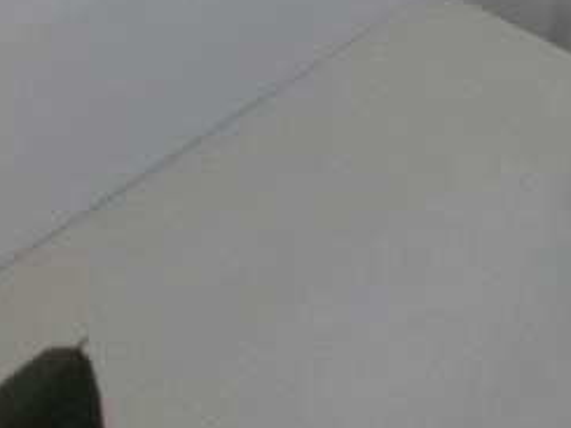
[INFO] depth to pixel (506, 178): 82 centimetres.
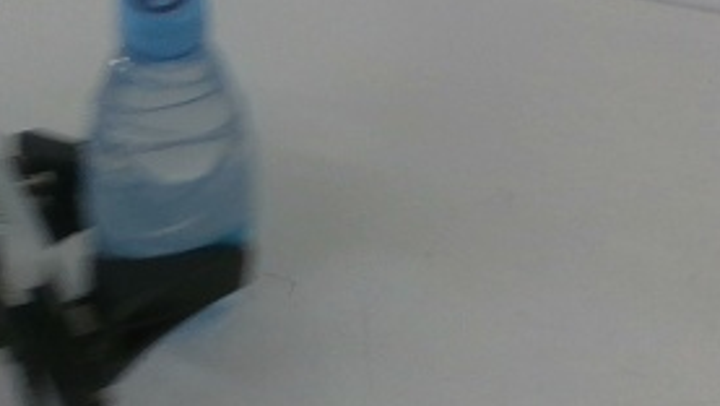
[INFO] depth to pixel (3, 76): 59 centimetres.
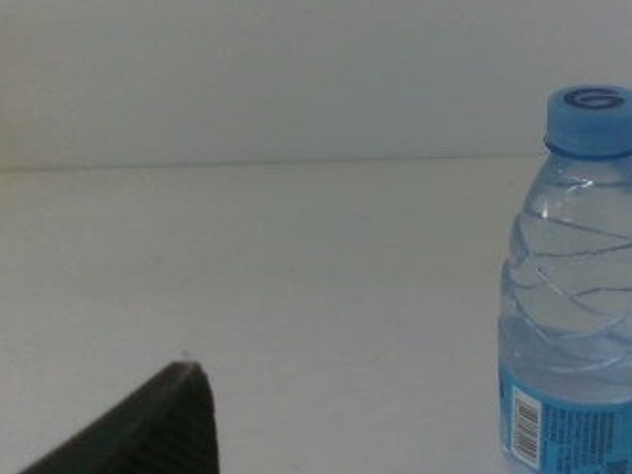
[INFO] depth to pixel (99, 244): 57 centimetres.
